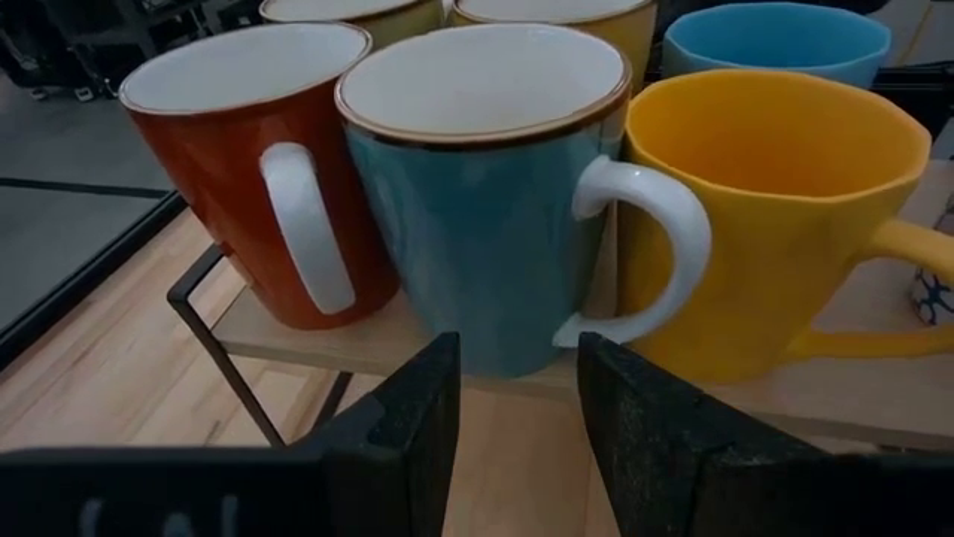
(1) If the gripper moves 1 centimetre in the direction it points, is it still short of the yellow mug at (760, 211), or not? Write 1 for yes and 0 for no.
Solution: 1
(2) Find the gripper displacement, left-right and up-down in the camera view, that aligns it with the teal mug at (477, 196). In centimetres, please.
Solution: left: 1.1; up: 3.0
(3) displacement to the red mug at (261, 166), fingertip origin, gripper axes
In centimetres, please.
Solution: left: 8.2; up: 3.4; forward: 6.2
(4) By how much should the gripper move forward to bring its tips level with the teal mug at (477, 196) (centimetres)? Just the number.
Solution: 3.7
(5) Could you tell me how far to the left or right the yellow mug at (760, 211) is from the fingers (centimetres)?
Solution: right: 6.4
